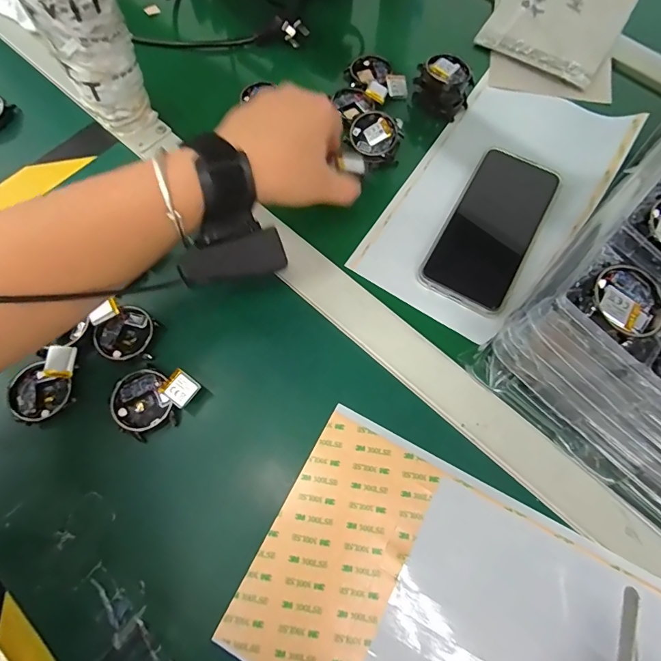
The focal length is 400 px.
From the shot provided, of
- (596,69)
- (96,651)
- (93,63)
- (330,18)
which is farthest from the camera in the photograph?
(330,18)

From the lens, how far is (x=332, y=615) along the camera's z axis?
261 millimetres

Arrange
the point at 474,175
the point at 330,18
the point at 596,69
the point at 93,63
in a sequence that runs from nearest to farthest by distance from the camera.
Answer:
1. the point at 93,63
2. the point at 474,175
3. the point at 596,69
4. the point at 330,18

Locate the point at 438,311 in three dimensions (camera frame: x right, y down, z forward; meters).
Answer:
(0.093, -0.016, 0.347)

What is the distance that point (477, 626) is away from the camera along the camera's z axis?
0.295 metres

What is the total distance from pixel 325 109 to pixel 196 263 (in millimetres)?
141

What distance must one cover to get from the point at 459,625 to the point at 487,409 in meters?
0.161

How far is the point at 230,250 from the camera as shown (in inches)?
10.73

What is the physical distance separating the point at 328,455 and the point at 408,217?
0.227 m

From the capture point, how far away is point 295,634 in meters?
0.256

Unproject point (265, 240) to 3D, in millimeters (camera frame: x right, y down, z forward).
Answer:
(-45, -62, 276)

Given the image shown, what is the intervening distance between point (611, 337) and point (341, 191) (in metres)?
0.202

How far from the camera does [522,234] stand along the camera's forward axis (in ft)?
1.186

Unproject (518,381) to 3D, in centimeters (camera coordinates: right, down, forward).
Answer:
(13.6, 3.7, 29.2)

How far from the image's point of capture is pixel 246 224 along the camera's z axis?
274mm

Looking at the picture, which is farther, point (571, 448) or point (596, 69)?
point (596, 69)

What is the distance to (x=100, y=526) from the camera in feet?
0.907

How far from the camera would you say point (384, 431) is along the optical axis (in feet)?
0.996

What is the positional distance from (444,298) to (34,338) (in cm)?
29.4

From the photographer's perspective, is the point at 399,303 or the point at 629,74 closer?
the point at 399,303

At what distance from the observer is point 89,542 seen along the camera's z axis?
0.895ft

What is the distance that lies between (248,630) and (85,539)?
0.413 feet

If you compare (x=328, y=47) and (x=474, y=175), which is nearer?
(x=474, y=175)
